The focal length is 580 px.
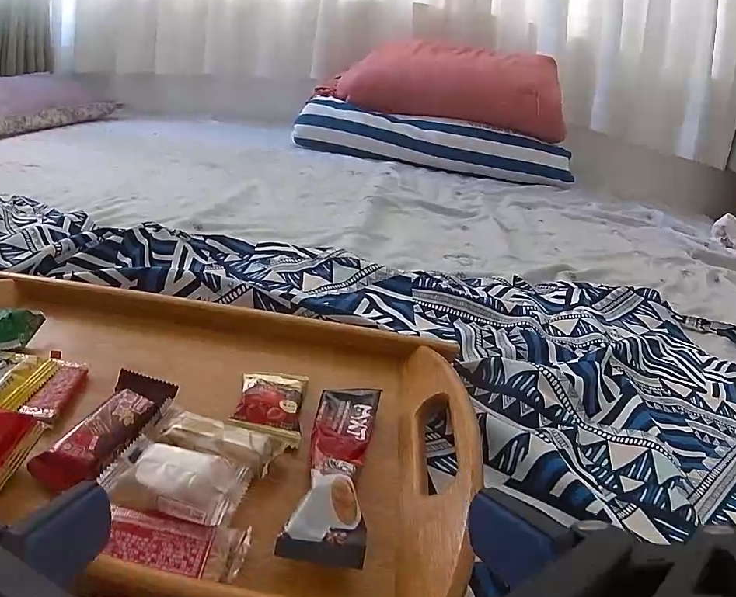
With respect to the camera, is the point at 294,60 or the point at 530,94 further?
the point at 294,60

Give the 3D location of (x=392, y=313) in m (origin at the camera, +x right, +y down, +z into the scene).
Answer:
(0.021, 0.012, 0.499)

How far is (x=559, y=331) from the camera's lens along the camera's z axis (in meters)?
0.53

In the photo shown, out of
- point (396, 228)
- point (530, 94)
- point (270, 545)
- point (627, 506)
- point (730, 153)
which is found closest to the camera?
point (270, 545)

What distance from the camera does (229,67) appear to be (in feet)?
5.16

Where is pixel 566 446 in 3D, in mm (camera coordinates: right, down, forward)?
(122, 86, 328)

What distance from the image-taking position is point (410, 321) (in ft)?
1.61

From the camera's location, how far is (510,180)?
4.070 feet

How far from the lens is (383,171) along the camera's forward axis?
3.532 feet

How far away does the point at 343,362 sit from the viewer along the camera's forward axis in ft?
1.28

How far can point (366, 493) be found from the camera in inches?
10.87

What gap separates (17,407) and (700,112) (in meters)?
1.74

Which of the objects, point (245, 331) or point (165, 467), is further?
point (245, 331)

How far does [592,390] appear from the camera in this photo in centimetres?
39.9

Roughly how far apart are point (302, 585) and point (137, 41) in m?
1.75

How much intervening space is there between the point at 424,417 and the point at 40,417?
21.6 centimetres

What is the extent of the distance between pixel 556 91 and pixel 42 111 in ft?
4.24

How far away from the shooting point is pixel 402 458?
30.2 cm

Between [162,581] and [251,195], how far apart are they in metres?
0.69

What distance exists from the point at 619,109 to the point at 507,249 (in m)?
1.01

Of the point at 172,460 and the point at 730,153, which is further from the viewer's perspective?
the point at 730,153

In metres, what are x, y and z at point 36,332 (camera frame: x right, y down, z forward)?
(-0.230, 0.021, 0.357)

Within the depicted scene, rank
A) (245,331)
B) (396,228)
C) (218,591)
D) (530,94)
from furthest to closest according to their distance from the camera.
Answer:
(530,94) > (396,228) > (245,331) > (218,591)
